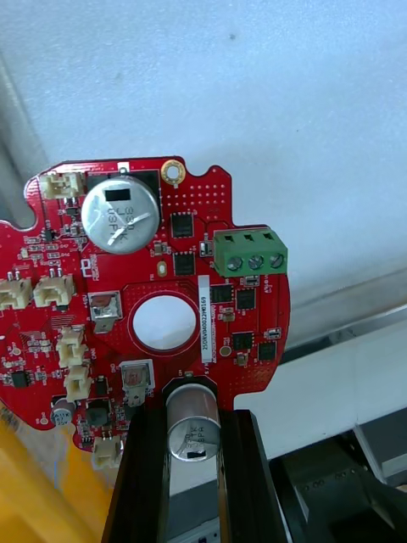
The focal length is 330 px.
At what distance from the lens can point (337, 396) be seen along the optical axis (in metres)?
0.270

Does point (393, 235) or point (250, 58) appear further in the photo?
point (393, 235)

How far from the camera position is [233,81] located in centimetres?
15.5

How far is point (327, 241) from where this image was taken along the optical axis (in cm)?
20.2

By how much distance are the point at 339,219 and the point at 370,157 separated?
3.7 centimetres

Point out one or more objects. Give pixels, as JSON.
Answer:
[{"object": "round red circuit board", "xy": [161, 288]}]

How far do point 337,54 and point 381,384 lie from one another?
247 millimetres

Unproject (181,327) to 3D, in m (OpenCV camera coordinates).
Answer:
(-0.009, 0.040, 0.205)

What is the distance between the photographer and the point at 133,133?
0.157 meters

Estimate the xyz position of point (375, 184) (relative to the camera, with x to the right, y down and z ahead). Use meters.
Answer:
(0.104, -0.046, 0.191)

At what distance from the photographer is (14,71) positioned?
5.45 inches

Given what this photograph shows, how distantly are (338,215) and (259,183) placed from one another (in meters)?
0.055

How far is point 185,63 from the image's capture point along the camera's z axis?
0.487ft

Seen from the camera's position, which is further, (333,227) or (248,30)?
(333,227)

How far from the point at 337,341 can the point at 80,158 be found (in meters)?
0.178

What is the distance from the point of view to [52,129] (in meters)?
0.150

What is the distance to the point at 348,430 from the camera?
295mm

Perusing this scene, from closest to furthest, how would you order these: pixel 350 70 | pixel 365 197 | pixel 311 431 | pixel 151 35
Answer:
pixel 151 35 → pixel 350 70 → pixel 365 197 → pixel 311 431
